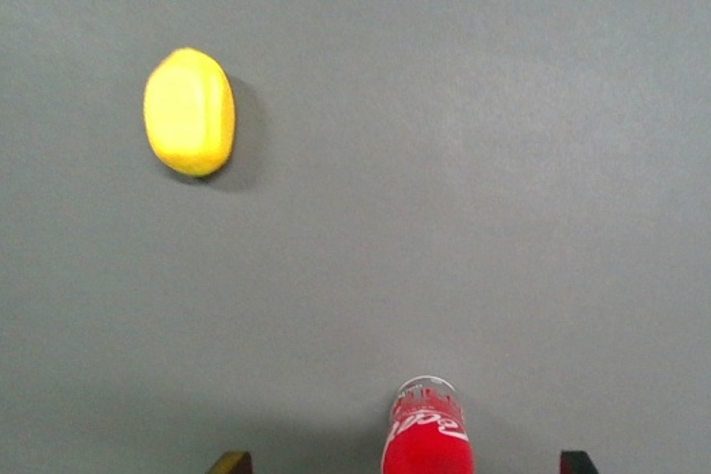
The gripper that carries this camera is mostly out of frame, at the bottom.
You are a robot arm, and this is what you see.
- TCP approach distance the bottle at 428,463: 9.9 centimetres
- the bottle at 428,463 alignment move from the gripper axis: 0.7 centimetres right; 5.0 centimetres down
